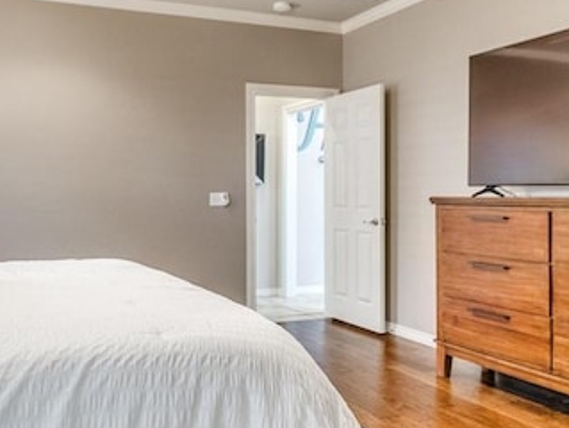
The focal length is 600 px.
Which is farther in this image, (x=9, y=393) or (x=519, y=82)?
(x=519, y=82)

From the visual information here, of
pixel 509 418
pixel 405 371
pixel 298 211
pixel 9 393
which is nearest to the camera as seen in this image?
pixel 9 393

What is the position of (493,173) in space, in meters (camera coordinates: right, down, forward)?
(1.22, -0.25, 3.75)

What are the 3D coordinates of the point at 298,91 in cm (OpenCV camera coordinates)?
(11, -107, 521)

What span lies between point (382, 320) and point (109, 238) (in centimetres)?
222

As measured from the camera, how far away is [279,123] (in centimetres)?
692

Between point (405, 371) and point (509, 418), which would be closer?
point (509, 418)

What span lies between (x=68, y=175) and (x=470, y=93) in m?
2.82

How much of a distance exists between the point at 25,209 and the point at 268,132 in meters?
3.38

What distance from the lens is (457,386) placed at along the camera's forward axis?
3.65 metres

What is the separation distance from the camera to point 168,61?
15.2 feet

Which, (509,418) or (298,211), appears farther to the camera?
(298,211)

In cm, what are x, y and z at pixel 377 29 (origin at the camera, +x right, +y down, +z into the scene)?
(75, -154, 503)

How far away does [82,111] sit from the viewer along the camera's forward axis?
14.1 ft

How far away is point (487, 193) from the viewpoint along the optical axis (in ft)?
13.0

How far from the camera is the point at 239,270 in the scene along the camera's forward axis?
16.2ft

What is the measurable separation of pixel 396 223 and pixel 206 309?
3.43m

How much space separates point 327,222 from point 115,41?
2.43 metres

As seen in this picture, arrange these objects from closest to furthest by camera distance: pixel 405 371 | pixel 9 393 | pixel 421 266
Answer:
pixel 9 393 → pixel 405 371 → pixel 421 266

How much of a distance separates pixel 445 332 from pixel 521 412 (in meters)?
0.65

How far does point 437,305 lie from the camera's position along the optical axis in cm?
380

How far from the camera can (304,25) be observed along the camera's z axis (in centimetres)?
518

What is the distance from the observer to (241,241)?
494cm
